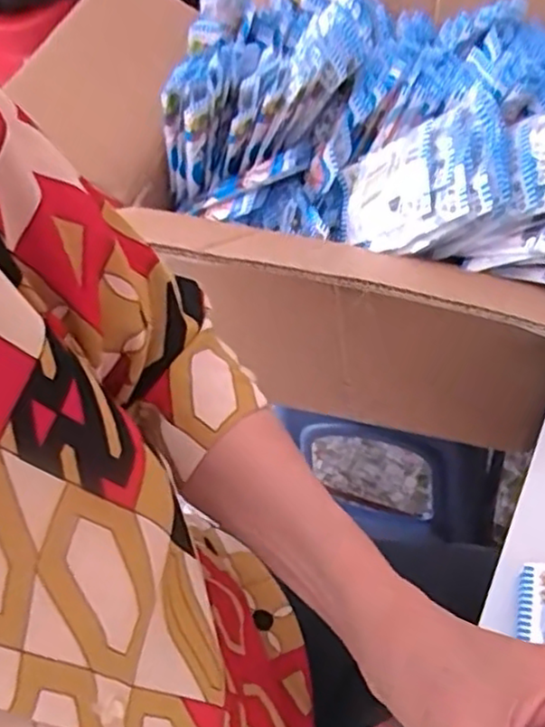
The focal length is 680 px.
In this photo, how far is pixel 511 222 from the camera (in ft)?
1.59

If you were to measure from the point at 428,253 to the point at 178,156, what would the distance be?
0.840 feet

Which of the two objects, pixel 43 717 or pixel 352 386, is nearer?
pixel 43 717

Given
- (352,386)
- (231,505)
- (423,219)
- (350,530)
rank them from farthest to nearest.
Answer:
(352,386)
(423,219)
(231,505)
(350,530)

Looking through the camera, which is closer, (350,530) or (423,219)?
(350,530)

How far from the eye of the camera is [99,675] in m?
0.25

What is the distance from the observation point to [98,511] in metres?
0.27

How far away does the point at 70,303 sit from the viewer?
30.1 centimetres

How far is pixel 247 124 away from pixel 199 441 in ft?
1.16

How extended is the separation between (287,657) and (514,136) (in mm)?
414

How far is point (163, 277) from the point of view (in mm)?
376

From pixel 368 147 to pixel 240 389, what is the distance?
0.30m

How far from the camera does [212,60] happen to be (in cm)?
63.4

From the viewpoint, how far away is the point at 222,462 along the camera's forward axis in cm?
34.0

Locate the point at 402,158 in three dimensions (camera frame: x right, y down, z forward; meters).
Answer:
(0.101, -0.147, 0.522)

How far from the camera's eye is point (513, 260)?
49.0 cm

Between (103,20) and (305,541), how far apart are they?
656 millimetres

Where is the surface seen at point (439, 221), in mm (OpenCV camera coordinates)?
(122, -98, 491)

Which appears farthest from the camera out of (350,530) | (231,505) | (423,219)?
(423,219)

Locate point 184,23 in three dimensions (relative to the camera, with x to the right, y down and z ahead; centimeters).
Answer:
(-7.6, -32.4, 75.2)

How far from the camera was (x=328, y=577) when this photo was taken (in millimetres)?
289

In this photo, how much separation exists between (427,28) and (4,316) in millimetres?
572

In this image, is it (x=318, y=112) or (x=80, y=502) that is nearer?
(x=80, y=502)
